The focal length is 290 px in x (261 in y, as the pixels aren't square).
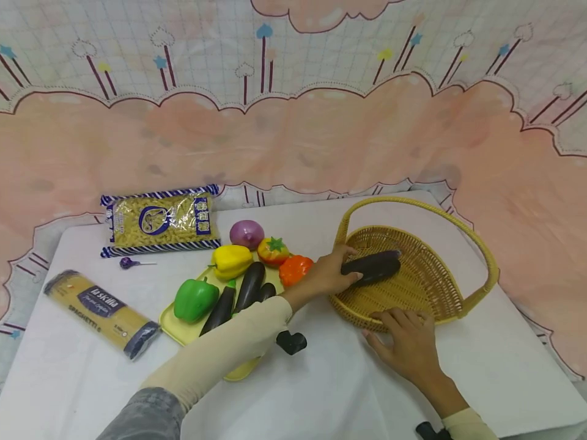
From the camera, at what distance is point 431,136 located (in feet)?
2.32

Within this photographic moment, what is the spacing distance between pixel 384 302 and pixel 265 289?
247 millimetres

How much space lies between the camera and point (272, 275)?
0.66m

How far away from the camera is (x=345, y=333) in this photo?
0.58m

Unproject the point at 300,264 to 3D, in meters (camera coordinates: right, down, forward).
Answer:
(0.014, 0.103, 0.616)

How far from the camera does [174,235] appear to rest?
0.66 metres

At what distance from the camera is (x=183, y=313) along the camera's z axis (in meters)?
0.54

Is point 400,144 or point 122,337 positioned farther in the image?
point 400,144

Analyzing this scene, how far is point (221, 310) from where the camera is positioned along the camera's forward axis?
1.857ft

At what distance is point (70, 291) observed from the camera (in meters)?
0.56

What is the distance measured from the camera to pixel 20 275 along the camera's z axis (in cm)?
57.6

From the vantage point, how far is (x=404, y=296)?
2.092 ft

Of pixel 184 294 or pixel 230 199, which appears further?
pixel 230 199

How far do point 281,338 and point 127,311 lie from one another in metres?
0.34

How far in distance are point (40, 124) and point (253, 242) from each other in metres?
0.46

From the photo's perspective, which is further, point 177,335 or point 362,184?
point 362,184

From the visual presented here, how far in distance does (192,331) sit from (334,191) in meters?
0.51

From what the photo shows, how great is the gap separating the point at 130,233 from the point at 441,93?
29.48 inches

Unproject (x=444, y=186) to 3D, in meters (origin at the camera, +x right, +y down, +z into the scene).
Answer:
(0.397, -0.097, 0.803)

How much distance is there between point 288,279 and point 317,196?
0.30 meters

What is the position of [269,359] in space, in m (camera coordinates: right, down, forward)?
(-0.045, 0.290, 0.549)
